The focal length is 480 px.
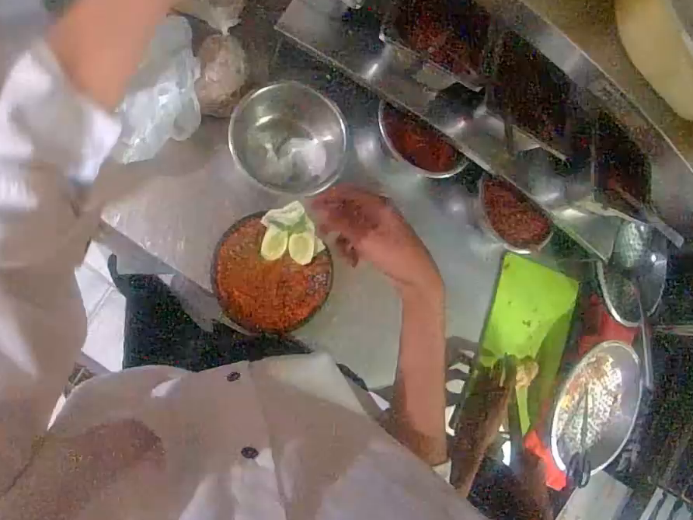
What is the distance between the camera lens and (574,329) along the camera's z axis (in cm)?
87.6

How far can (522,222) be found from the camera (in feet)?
2.59

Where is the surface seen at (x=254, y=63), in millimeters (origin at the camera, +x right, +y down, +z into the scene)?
(-134, -300, 682)

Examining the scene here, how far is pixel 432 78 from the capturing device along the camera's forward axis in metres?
0.65

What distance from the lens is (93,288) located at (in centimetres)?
142.1

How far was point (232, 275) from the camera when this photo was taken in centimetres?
68.7

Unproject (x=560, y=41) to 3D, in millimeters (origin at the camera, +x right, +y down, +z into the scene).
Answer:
(213, -188, 385)

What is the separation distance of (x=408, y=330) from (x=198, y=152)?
0.45 m

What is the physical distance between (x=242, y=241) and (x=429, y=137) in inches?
13.27

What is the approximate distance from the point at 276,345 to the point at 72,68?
21.64 inches

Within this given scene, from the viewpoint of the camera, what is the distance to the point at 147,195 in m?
0.69

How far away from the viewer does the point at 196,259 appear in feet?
2.30

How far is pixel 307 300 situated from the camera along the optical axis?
28.32 inches

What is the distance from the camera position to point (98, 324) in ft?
4.58

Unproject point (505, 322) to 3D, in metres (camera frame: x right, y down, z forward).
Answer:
(0.294, 0.117, 0.839)
